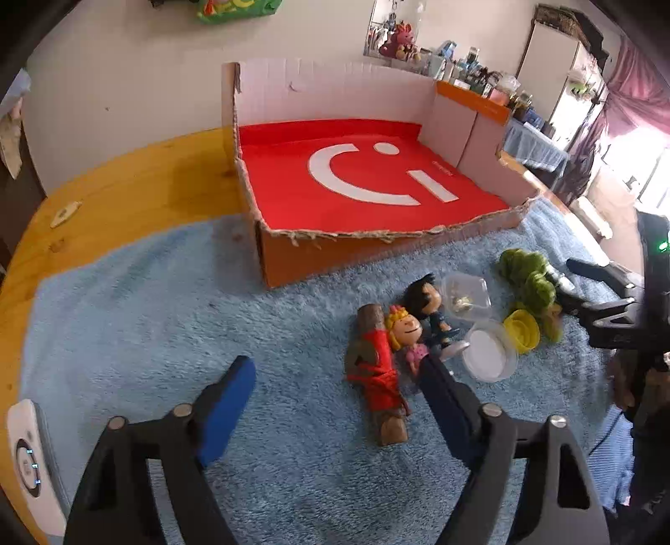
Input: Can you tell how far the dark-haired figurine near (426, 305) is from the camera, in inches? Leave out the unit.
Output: 5.5
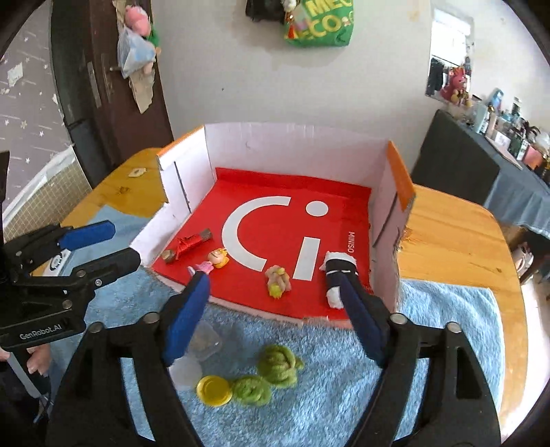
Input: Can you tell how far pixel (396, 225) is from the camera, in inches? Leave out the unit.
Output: 6.9
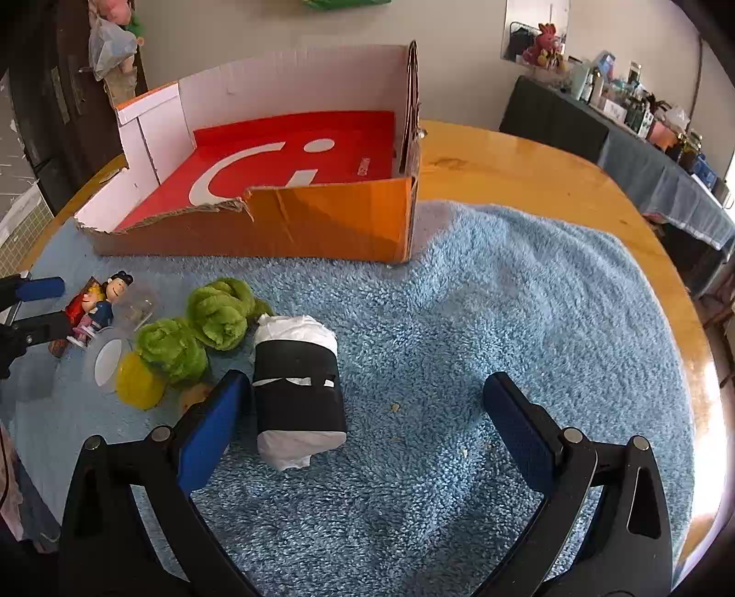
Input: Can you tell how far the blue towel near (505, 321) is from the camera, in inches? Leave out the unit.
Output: 4.9
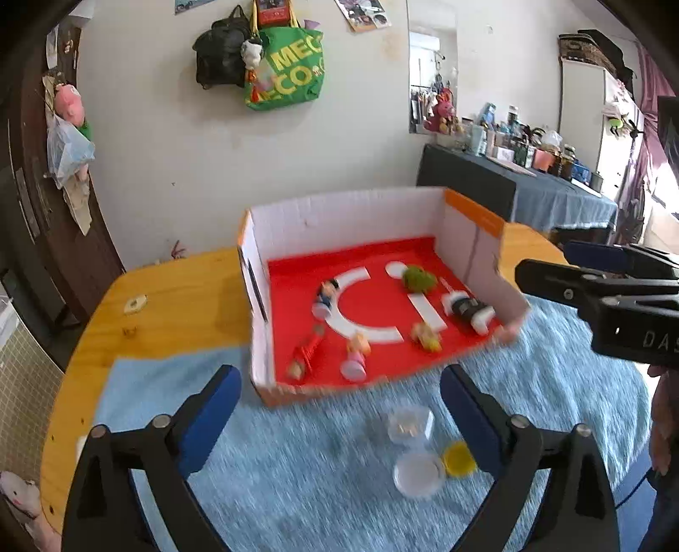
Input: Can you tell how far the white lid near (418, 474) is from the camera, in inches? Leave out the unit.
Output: 6.5
